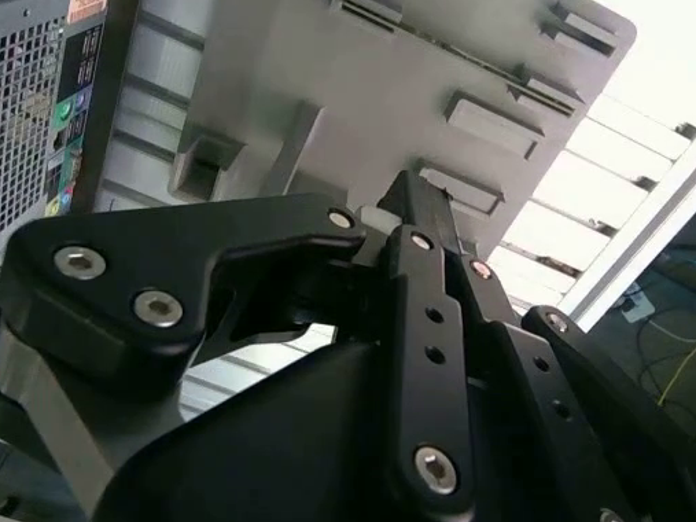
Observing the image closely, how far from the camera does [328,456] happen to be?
71 millimetres

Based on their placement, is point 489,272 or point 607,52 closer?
point 489,272

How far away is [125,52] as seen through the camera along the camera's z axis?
0.304m

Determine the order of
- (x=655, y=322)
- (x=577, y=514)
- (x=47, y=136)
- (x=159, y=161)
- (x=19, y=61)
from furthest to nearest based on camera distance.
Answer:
1. (x=655, y=322)
2. (x=159, y=161)
3. (x=47, y=136)
4. (x=19, y=61)
5. (x=577, y=514)

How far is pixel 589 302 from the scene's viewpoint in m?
0.395

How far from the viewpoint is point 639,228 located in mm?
354

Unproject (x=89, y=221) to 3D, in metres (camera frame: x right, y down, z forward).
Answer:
(-0.039, -0.006, 0.084)

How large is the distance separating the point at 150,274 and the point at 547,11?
272mm

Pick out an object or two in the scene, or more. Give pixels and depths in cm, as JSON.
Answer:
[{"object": "dark strip", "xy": [450, 48], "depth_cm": 29.0}]

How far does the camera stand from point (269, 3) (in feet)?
0.949

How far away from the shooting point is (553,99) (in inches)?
11.19

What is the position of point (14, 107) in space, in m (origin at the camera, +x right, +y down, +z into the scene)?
(-0.150, -0.069, 0.249)

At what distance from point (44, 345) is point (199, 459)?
0.094 feet

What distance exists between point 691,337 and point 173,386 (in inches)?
65.01

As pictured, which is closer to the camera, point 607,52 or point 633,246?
point 607,52

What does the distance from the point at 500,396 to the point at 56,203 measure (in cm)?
32.7

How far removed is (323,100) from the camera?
317 mm

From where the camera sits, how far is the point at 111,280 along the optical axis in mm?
77
